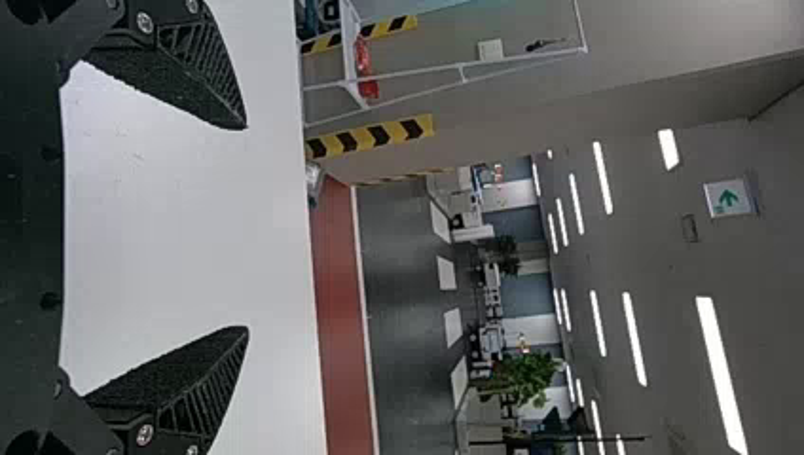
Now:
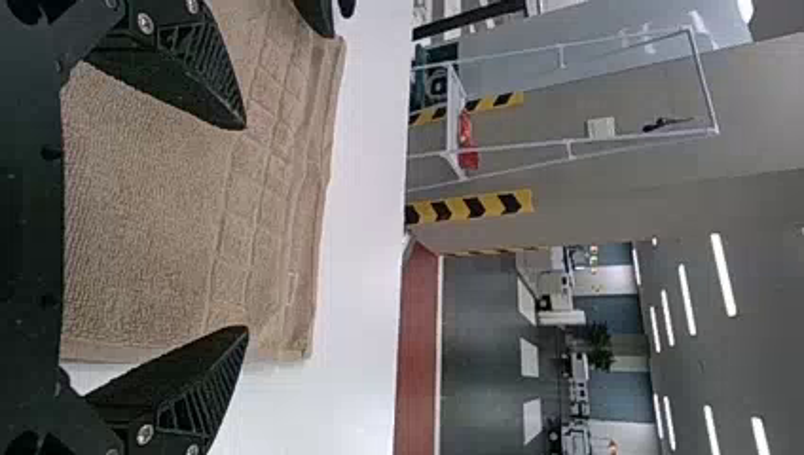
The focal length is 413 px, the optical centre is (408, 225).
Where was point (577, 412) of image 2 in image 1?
[492, 314]
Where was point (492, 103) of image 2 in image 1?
[386, 28]
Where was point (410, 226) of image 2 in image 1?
[318, 160]
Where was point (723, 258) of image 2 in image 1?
[603, 164]
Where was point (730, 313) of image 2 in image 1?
[608, 211]
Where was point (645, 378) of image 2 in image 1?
[546, 276]
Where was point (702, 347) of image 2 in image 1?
[589, 243]
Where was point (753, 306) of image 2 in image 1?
[626, 202]
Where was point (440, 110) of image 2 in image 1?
[336, 37]
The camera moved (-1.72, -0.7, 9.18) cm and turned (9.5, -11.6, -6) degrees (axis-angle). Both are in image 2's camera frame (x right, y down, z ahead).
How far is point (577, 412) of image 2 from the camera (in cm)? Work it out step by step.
Match in image 1: (492, 314)
Lens distortion: small
Without the rotation = (492, 314) rotated by (-9.5, 11.6, 6) degrees = (577, 412)
Shift in x = 577 - 577 = 0 px, too small to triangulate
Estimated depth: about 1238.6 cm
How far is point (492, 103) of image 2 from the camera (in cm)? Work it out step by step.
Match in image 1: (386, 28)
Lens distortion: small
Without the rotation = (386, 28) rotated by (-9.5, 11.6, 6) degrees = (485, 108)
Shift in x = 485 - 492 = -7 px, too small to triangulate
Estimated depth: about 237.9 cm
